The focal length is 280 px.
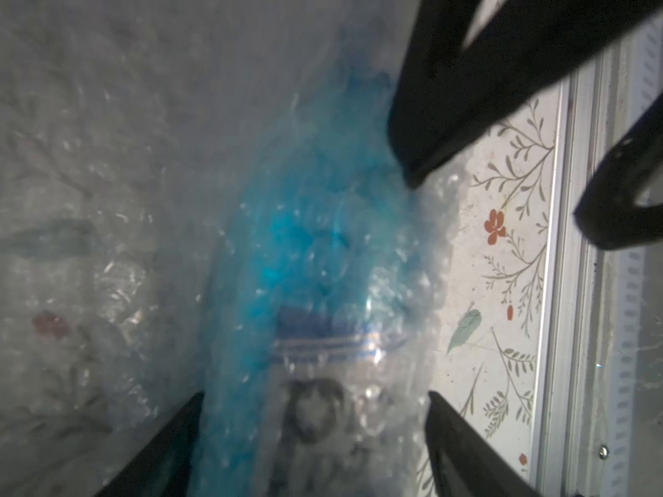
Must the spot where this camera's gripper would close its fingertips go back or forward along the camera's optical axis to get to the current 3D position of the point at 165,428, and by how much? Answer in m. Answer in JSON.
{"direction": "back", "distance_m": 0.022}

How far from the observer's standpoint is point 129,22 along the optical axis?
85 millimetres

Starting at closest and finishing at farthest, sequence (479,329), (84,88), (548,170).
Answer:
(84,88), (479,329), (548,170)

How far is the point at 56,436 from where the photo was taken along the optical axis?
0.256 ft

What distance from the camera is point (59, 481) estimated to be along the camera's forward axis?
0.08m

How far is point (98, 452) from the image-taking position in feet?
0.27

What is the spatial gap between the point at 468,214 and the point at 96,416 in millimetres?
176

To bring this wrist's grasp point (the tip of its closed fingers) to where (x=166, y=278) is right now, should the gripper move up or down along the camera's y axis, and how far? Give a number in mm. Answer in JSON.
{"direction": "up", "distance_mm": 41}

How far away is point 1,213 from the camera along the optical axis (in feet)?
0.24

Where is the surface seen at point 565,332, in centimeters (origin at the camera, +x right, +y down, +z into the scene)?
(15.6, 5.3, 19.7)

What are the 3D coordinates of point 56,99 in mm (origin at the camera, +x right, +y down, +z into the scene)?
(-81, -41, 77)

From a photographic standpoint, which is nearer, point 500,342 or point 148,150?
point 148,150

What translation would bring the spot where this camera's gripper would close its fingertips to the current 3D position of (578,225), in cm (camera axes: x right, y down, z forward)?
(8.7, -5.8, 0.3)

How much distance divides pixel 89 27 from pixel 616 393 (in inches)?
14.59

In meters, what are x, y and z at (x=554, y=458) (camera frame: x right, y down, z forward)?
(0.147, 0.131, 0.194)

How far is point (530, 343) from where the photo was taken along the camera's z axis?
18.0cm

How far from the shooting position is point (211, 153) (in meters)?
0.10

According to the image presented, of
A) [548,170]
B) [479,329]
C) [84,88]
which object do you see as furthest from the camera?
[548,170]

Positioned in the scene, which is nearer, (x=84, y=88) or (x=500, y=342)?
(x=84, y=88)

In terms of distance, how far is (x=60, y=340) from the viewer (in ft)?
0.26

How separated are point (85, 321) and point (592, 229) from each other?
0.16 m

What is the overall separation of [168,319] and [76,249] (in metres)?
0.03

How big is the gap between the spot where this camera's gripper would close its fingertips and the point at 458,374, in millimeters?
93

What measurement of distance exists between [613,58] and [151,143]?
12.29 inches

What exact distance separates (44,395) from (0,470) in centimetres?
2.1

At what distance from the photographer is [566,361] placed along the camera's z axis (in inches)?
7.81
